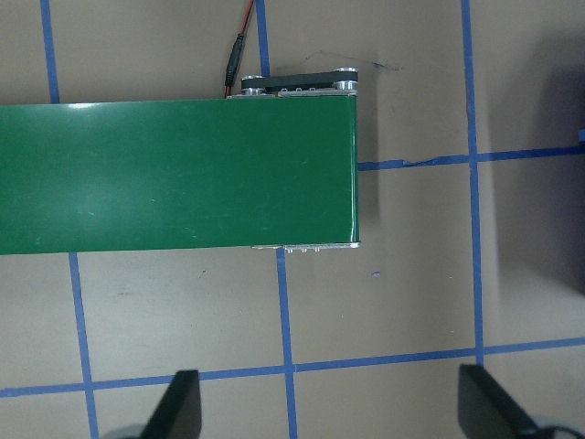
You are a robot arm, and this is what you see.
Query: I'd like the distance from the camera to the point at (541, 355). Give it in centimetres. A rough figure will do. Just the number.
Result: 53
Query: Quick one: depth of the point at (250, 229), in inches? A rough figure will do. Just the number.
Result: 17
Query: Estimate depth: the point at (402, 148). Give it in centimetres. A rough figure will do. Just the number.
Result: 50
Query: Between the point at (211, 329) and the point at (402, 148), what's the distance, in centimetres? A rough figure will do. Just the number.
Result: 32
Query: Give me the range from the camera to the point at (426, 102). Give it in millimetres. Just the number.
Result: 495
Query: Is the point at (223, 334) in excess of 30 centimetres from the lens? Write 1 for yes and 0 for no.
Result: 1
